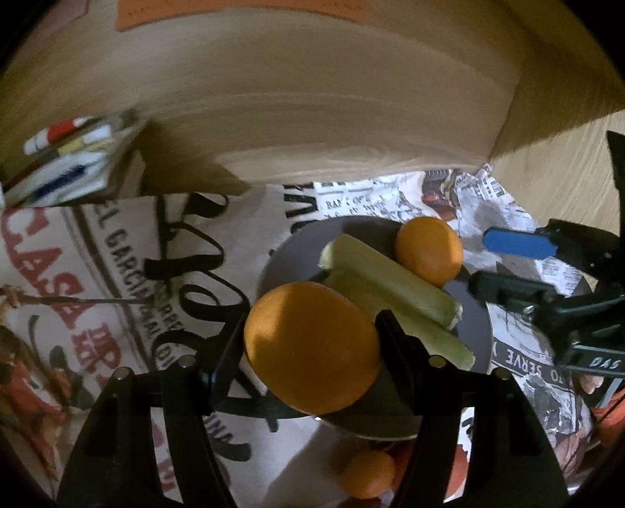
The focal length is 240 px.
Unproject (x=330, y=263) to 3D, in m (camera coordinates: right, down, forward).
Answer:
(0.013, 0.009, 0.177)

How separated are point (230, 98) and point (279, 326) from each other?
0.18 m

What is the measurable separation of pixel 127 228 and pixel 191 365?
0.08 metres

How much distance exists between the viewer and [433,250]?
0.17 metres

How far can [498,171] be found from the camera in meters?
0.32

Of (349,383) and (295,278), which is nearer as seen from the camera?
(349,383)

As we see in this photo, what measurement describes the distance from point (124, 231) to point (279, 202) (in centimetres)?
15.8

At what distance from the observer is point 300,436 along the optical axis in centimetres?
11.5

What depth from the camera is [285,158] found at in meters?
0.23

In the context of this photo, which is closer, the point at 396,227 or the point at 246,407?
the point at 246,407

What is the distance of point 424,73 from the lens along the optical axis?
0.625ft

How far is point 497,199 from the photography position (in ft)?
1.08

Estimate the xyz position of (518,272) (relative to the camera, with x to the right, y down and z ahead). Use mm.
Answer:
(276, 28, 233)

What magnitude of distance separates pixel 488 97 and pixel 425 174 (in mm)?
176

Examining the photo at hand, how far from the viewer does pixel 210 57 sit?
127mm

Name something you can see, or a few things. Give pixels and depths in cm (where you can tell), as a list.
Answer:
- wooden wall [313,97]: 18.7 cm
- dark round plate [289,249]: 19.1 cm
- printed cloth bag [78,273]

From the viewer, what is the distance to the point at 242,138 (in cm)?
19.4

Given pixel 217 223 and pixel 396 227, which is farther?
pixel 396 227
